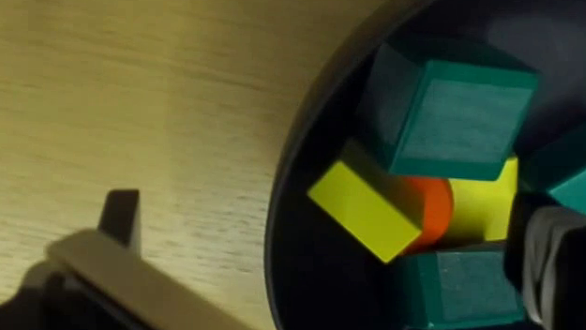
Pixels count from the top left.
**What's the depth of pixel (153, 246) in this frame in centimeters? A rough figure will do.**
26

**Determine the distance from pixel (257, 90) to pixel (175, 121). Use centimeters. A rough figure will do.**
3

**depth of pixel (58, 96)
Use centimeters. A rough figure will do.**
23

